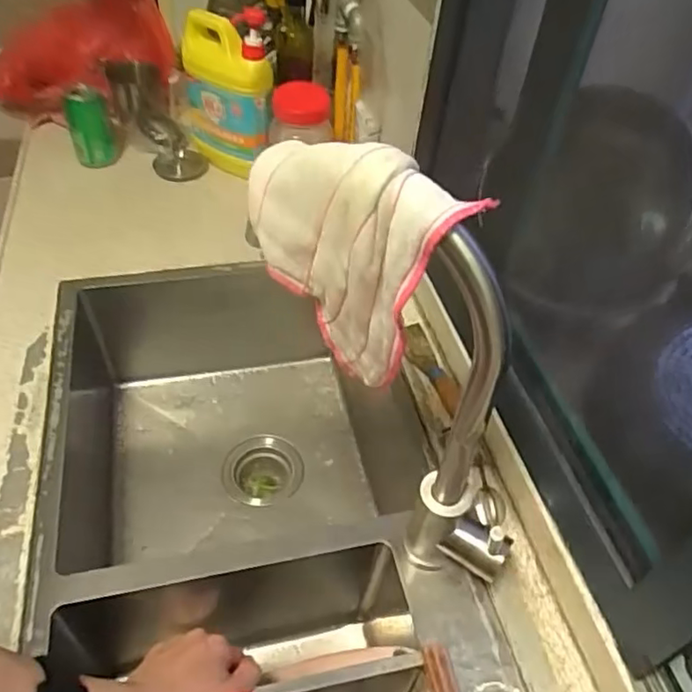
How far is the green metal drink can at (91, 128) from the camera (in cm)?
97.7
